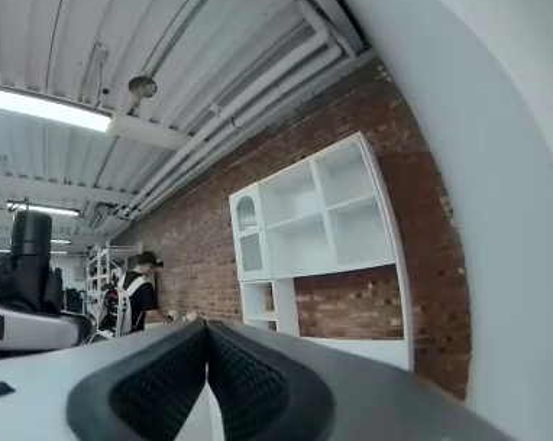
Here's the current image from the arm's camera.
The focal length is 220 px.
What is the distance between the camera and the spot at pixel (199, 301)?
Approximately 225.0 centimeters.
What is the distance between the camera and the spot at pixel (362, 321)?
Approximately 130.3 centimeters.
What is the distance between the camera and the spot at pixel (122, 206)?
Approximately 332.3 centimeters.
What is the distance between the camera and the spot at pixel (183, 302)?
Approximately 242.2 centimeters.
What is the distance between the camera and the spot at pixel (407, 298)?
Approximately 98.8 centimeters.
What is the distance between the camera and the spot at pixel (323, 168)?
Approximately 133.6 centimeters.
